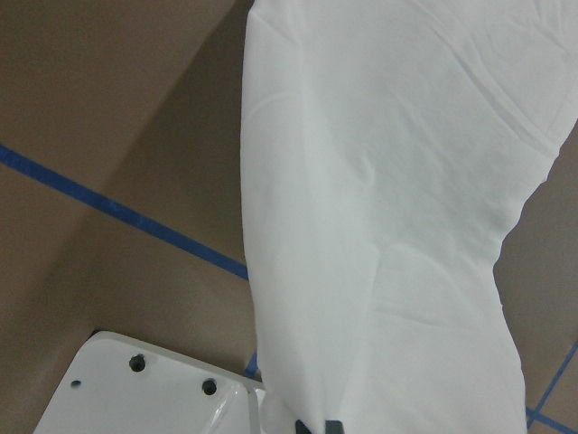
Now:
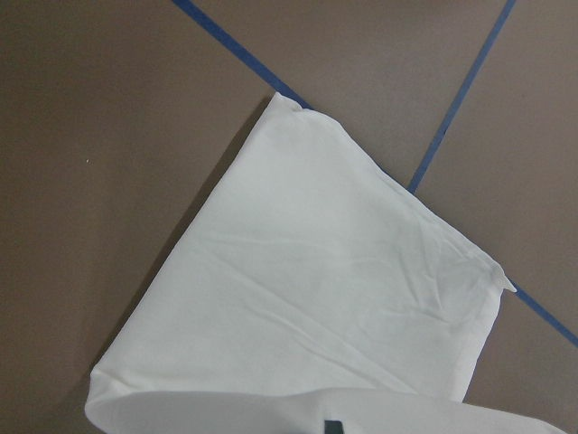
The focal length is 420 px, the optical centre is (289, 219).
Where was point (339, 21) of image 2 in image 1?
out of view
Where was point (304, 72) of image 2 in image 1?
out of view
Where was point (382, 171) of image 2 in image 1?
out of view
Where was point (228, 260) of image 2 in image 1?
out of view
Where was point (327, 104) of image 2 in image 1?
out of view
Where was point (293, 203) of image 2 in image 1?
out of view
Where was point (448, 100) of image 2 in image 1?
out of view
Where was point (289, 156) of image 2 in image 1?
out of view
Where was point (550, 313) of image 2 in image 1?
out of view
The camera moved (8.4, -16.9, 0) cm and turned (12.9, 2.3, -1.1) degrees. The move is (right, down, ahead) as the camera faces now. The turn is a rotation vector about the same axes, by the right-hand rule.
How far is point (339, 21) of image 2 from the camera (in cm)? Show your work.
Match in image 1: out of view, so can't triangulate
Depth by eye ≈ 38.0 cm
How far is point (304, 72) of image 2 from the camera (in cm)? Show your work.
Match in image 1: out of view, so can't triangulate
Depth by eye ≈ 36.8 cm
